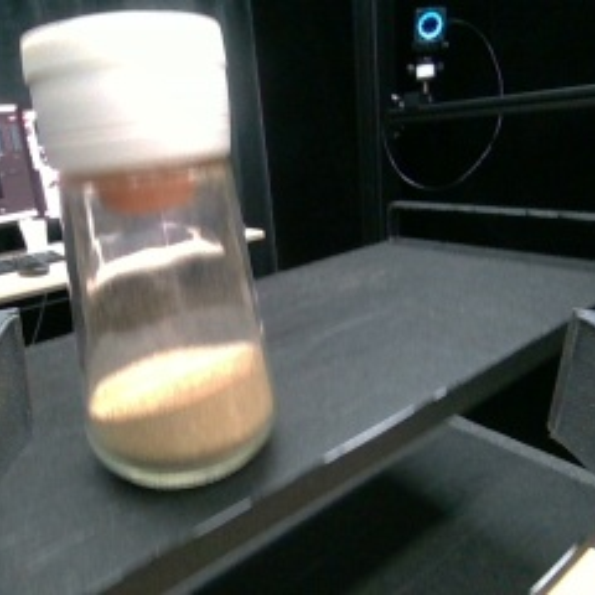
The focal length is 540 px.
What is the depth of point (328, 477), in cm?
17.1
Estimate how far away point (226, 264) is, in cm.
15.3
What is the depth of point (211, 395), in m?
0.154
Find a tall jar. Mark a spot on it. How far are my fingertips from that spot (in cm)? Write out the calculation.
Where the fingertips would meet: at (281, 333), depth ≈ 11.4 cm
Tall jar: at (157, 286), depth ≈ 14.3 cm
Forward = object depth - fingertip depth = 14.3 - 11.4 = 2.9 cm
Right of the fingertips ≈ -3.0 cm
Down from the fingertips ≈ -1.1 cm
Straight-line distance = sqrt(forward^2 + right^2 + down^2) = sqrt(2.9^2 + (-3.0)^2 + (-1.1)^2) = 4.3 cm
